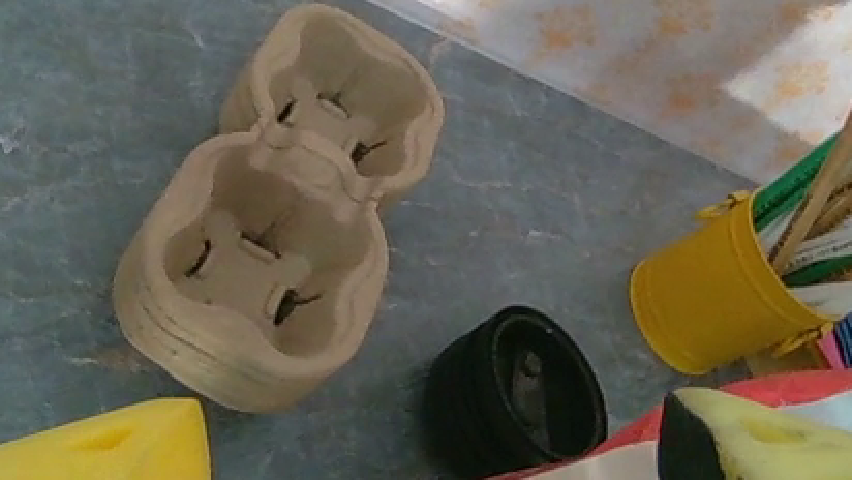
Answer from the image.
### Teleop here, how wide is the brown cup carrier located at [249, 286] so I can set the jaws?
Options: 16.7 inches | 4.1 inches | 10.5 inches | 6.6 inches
4.1 inches

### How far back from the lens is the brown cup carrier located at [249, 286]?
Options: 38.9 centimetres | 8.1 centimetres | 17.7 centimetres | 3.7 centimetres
38.9 centimetres

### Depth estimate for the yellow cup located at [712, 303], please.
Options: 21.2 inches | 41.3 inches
21.2 inches

